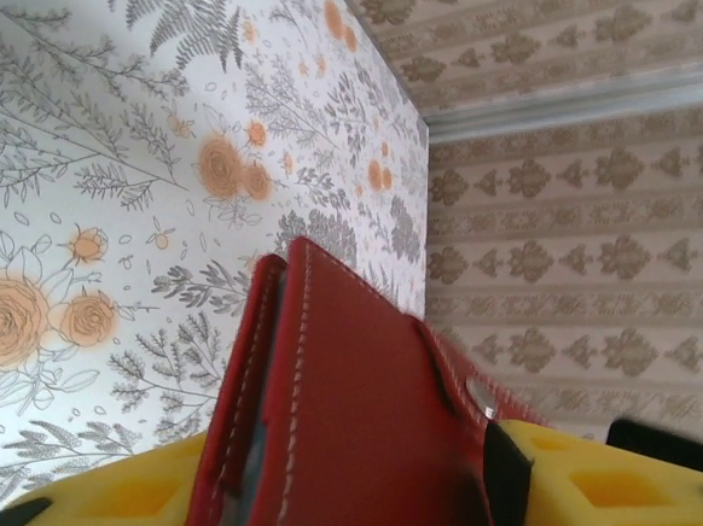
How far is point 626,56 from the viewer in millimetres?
656

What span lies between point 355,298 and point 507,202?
2.418 feet

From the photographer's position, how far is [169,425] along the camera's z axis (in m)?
0.291

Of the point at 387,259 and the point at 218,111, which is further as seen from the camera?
the point at 387,259

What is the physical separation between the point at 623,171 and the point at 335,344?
76.8 centimetres

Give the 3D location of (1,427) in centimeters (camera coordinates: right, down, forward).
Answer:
(-15.4, 7.3, 21.0)

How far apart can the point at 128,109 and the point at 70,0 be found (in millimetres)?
57

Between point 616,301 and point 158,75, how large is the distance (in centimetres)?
65.4

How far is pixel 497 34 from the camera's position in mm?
632

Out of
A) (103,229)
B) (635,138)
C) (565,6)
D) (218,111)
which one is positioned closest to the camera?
(103,229)

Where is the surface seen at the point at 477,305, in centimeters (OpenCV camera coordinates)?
(20.8, 7.1, 76.7)

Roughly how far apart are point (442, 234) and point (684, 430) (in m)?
0.450

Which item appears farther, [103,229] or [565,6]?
[565,6]

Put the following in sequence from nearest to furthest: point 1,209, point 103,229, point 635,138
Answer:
point 1,209
point 103,229
point 635,138

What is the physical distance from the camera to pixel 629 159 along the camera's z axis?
0.707m

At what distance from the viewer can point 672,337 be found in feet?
2.062

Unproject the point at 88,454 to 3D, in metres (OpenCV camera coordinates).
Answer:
(-0.136, 0.099, 0.244)

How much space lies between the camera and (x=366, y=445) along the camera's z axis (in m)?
0.075

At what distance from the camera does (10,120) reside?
0.219 meters

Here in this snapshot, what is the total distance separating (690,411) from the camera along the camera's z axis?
59.9cm

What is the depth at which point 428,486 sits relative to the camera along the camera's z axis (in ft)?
0.266

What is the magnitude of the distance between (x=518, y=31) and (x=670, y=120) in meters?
0.284

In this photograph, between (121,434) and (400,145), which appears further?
(400,145)
